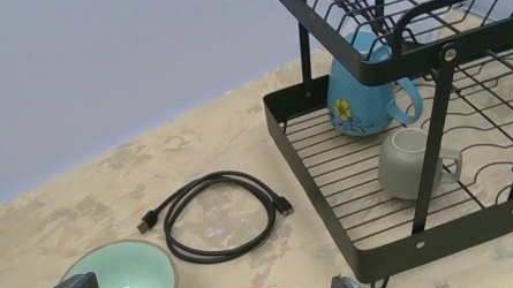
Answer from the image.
Q: Gripper's leading side when heading for the mug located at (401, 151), camera view: left or right?
A: right
Q: To turn away from the mug, should the wrist camera pan left or right?
A: left
